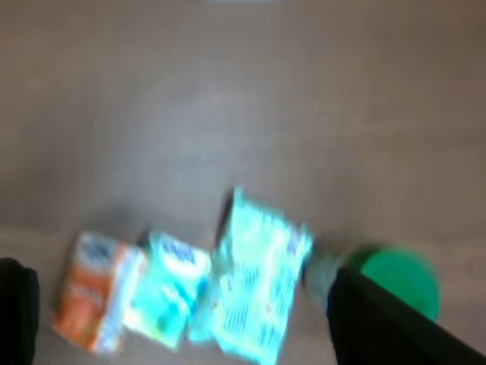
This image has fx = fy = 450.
Q1. How far is the fingertip position from the green-and-white Kleenex pack at pixel (178, 263)?
1) 6.0 centimeters 2) 12.4 centimeters 3) 25.3 centimeters
A1. 3

